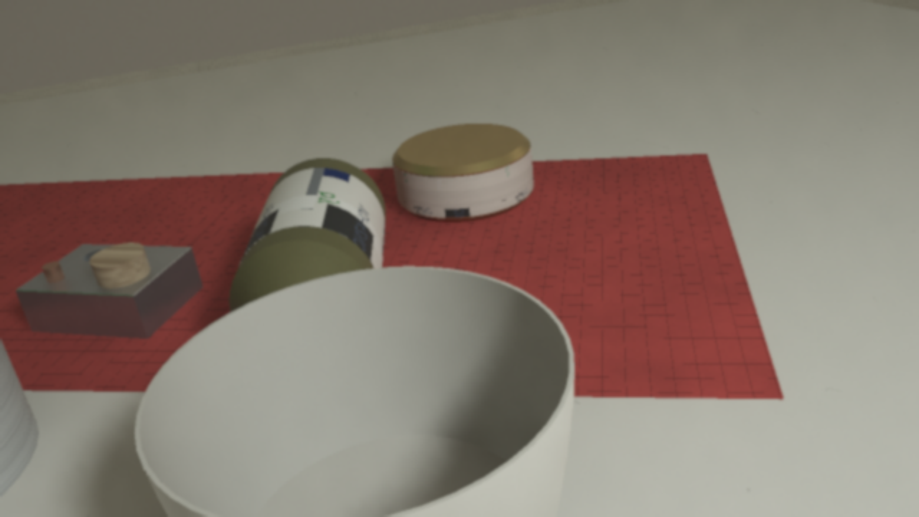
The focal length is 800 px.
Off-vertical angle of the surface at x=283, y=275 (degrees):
57
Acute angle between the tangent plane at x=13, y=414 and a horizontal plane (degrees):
90
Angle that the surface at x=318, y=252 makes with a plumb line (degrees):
51
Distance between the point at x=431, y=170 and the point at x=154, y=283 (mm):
161
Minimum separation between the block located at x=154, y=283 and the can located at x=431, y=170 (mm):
126
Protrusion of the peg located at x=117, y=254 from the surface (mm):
12
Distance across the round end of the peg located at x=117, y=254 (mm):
25
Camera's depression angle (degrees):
27
